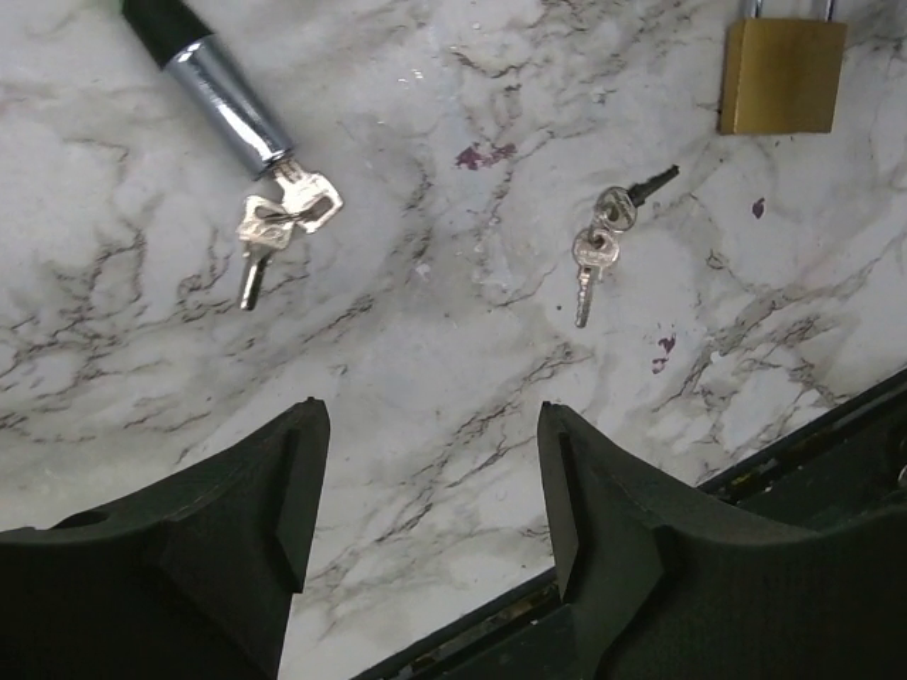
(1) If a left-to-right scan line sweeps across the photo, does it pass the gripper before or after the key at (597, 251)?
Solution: before
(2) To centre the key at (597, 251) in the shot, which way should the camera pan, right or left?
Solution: right
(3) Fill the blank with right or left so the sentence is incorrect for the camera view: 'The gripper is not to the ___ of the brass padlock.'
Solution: left
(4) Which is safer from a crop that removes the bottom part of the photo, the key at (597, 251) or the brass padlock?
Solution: the brass padlock
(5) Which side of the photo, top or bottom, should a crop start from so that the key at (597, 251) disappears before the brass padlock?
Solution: bottom
